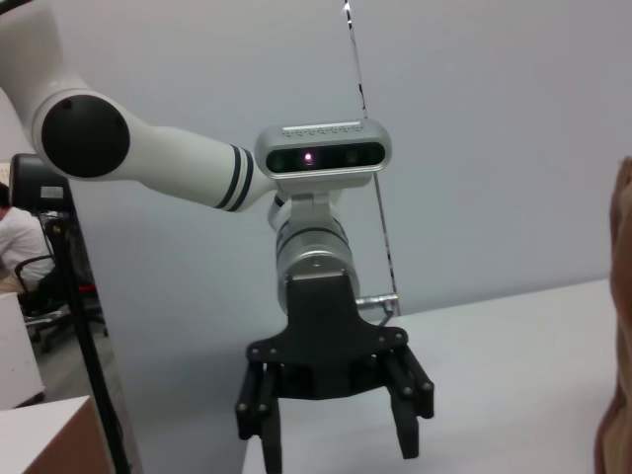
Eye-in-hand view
Tell me the distance from the viewpoint to the surface at (x=227, y=416). Report lengths in cm. No need to be exact. Answer: About 91 centimeters
Using depth, how far is the surface at (x=551, y=147) from the surface at (x=263, y=96) in cm? No need to be exact. Answer: About 40 centimeters
What's the depth of the surface at (x=551, y=147) in this frame in cm? No need to be exact. Answer: About 84 centimeters
camera to the surface at (x=204, y=322) distance pls
Report lengths in cm. No need to be exact. Answer: About 88 centimeters
If you stretched a string from the surface at (x=227, y=416) straight to the surface at (x=204, y=322), how long would it be in cm? No need to be exact. Answer: About 15 centimeters
